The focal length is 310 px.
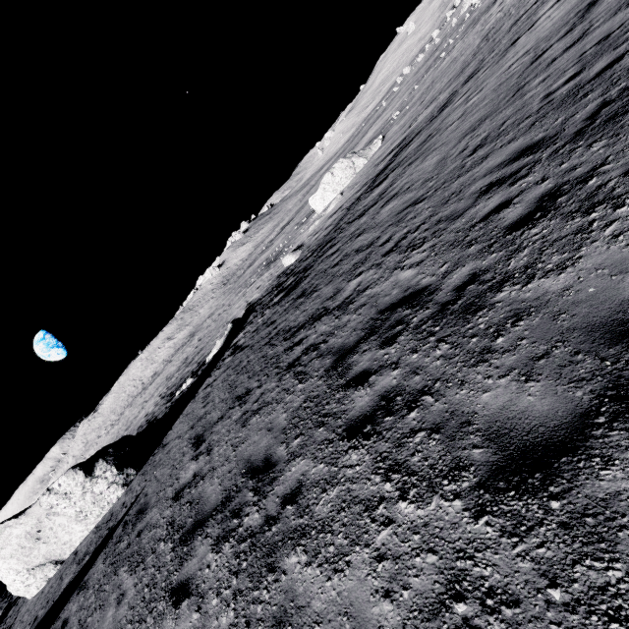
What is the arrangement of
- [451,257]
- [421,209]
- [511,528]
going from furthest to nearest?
[421,209] > [451,257] > [511,528]

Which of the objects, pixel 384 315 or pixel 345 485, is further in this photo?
pixel 384 315

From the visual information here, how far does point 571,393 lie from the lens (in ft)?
8.61

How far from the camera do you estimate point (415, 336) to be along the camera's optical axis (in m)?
5.00

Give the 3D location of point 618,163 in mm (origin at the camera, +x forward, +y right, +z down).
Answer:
(4250, 4111, -2039)

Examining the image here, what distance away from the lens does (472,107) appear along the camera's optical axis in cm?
1325

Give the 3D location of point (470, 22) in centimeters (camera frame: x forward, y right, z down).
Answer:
(3609, 1788, -3356)

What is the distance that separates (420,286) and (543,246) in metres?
2.20

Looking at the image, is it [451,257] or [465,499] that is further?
[451,257]

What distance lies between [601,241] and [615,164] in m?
1.65

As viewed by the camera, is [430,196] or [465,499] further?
[430,196]

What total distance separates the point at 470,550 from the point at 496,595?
297 millimetres

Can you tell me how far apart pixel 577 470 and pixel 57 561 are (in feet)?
53.7

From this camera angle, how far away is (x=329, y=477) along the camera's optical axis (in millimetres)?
4074

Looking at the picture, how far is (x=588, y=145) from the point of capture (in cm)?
508

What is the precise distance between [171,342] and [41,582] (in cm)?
6724

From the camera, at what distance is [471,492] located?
2645mm

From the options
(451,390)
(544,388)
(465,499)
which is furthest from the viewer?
(451,390)

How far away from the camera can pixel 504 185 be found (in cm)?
638

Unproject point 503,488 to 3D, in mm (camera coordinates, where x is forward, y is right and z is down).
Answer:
(2484, 1495, 1378)

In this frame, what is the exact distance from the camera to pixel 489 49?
18.5 metres

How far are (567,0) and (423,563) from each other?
2003cm

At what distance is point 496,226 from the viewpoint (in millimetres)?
5516
